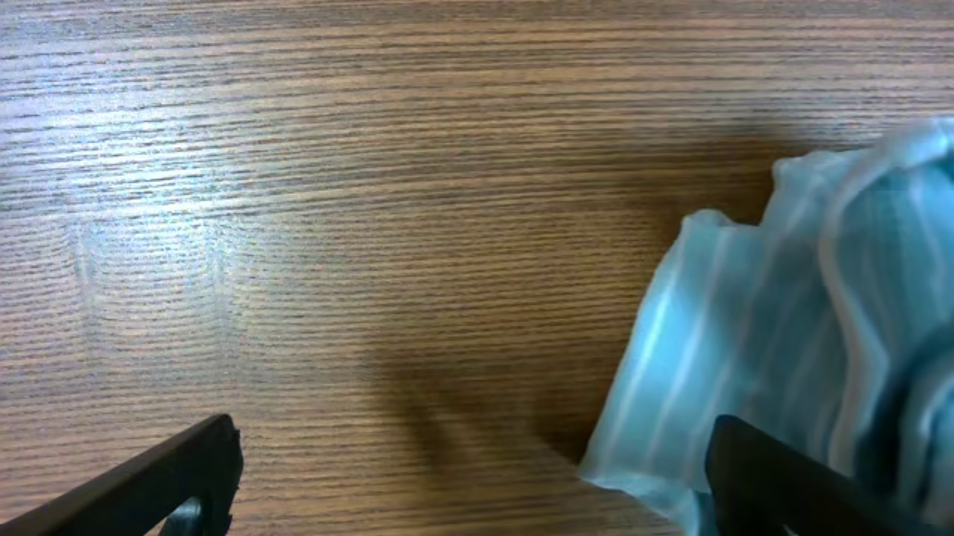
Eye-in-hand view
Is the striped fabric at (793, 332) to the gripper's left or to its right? Looks like right.
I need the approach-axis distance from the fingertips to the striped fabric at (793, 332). About 16 mm.
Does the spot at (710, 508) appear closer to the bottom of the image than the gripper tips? Yes.
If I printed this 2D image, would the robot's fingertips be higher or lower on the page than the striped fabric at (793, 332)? In the 2D image, the robot's fingertips appear lower than the striped fabric at (793, 332).
